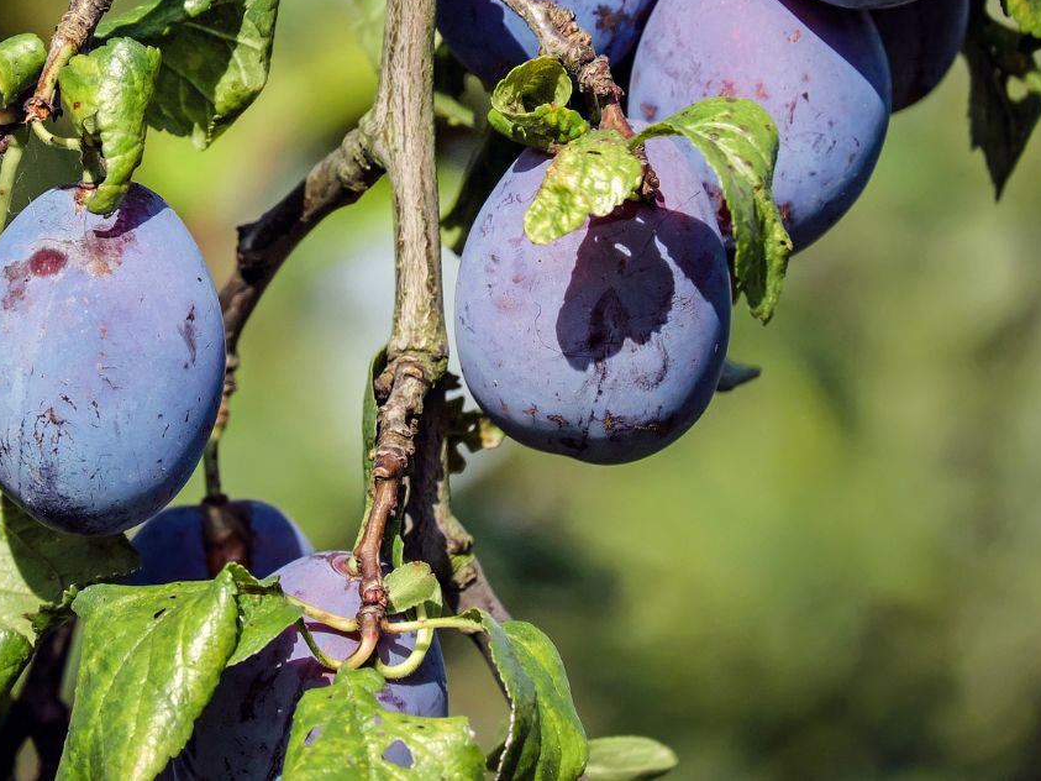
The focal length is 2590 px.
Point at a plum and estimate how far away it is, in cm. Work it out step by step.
Location: (90, 358)
Endpoints: (83, 533), (90, 188)
Size in pixels = √((90 - 83)² + (533 - 188)²) = 345 px
Actual size ≈ 4.2 cm
Distance from the camera = focal length · actual size / size in pixels = 2590 · 4.2 / 345 = 31.5 cm
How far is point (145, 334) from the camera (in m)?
0.319
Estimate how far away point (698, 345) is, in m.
0.330
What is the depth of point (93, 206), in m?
0.317
